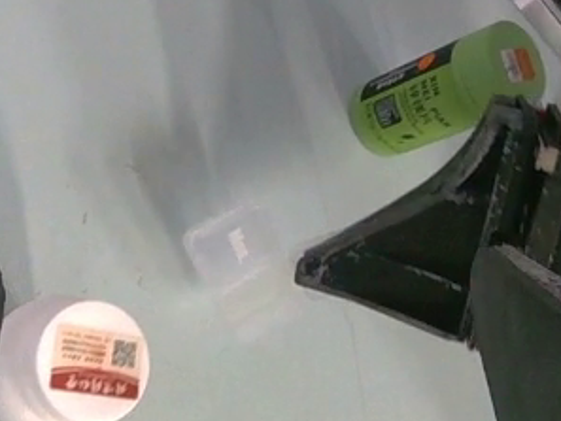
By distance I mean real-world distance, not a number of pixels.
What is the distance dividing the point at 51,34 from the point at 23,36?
0.047ft

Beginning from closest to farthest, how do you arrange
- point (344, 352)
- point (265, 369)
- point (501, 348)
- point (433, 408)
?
1. point (501, 348)
2. point (265, 369)
3. point (344, 352)
4. point (433, 408)

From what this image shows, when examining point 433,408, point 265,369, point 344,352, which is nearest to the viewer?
point 265,369

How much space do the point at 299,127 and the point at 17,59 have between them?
0.169 meters

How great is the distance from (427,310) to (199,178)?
137mm

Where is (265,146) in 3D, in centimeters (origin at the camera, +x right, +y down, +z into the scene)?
(-0.9, -3.6, 45.5)

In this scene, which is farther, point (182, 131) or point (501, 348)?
point (182, 131)

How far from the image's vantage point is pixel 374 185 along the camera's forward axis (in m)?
0.502

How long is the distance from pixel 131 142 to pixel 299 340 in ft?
0.458

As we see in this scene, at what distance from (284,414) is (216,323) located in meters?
0.061

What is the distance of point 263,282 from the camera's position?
435mm

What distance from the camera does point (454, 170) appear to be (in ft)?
1.119

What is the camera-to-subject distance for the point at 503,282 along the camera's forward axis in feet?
0.445

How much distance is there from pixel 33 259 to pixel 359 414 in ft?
0.669

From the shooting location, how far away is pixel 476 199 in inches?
13.31

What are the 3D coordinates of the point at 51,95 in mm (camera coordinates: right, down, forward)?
(-109, -55, 380)

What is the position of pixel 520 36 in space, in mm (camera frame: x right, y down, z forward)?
(129, -94, 440)

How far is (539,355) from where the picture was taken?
11.9 cm

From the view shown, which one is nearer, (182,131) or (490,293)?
(490,293)

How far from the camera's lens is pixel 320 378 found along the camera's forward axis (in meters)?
0.446

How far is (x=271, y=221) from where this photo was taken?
44.7 cm

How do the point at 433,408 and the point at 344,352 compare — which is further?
the point at 433,408

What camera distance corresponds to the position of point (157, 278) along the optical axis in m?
0.396
